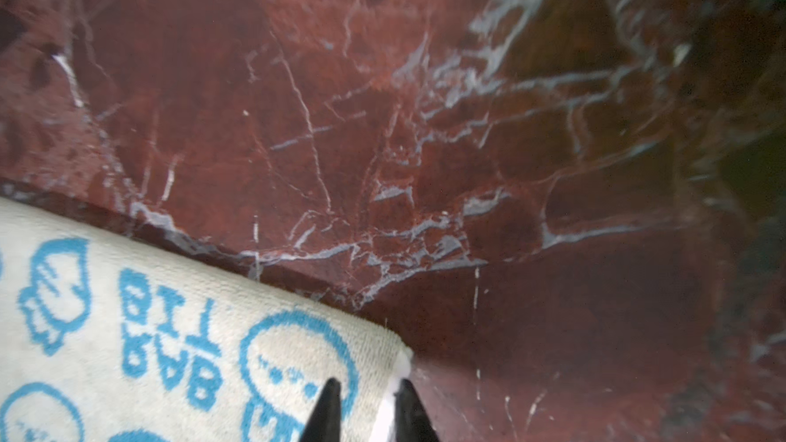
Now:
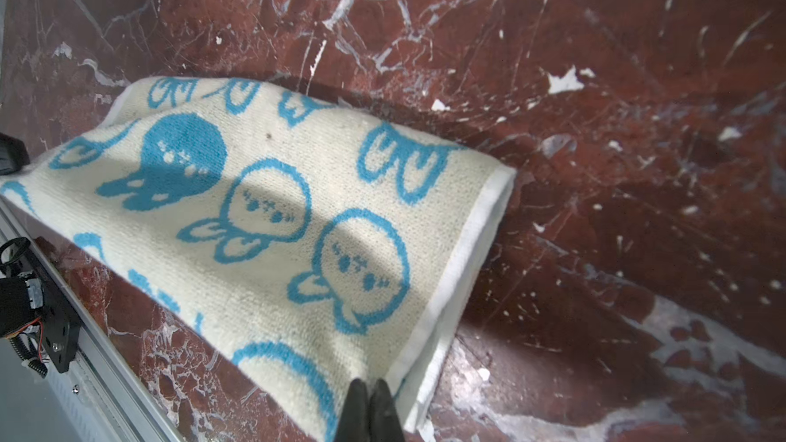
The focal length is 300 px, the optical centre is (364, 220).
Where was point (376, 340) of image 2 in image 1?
out of view
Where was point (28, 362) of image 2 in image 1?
out of view
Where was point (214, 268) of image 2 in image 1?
out of view
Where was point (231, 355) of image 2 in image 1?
out of view
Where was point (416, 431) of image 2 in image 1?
out of view
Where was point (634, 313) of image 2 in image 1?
out of view
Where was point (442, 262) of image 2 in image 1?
out of view
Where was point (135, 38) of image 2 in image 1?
out of view
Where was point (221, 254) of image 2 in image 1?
out of view
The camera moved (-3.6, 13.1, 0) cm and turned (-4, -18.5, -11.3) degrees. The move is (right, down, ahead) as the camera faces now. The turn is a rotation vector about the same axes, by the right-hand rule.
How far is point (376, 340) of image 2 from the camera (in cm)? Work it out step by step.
Match in image 1: out of view, so can't triangulate
Estimated depth ≈ 11.2 cm
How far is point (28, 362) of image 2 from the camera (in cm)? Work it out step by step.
Match in image 1: out of view, so can't triangulate
Estimated depth ≈ 40.2 cm
